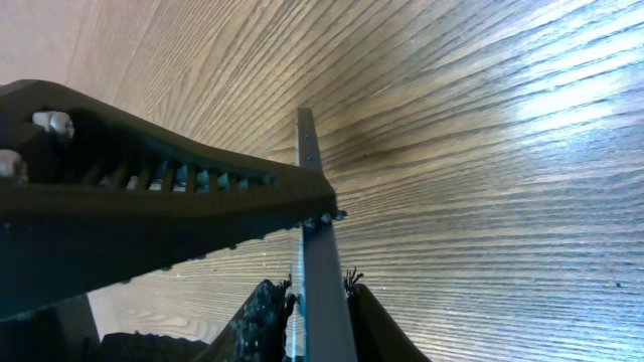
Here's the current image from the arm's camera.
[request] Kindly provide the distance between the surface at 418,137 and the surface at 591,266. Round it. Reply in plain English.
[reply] Roughly 10 cm in a straight line.
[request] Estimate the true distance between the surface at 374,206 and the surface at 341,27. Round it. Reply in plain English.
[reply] Roughly 11 cm.
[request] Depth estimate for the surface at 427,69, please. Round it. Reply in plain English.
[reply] Around 17 cm.
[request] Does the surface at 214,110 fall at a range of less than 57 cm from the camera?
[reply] yes
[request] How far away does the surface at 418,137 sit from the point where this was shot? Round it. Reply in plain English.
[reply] Close to 18 cm.
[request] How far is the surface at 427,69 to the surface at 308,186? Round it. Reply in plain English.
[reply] Close to 12 cm.
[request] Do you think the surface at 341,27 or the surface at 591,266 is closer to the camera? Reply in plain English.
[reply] The nearer one is the surface at 591,266.
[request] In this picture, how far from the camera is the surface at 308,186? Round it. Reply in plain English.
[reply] Roughly 8 cm from the viewpoint.
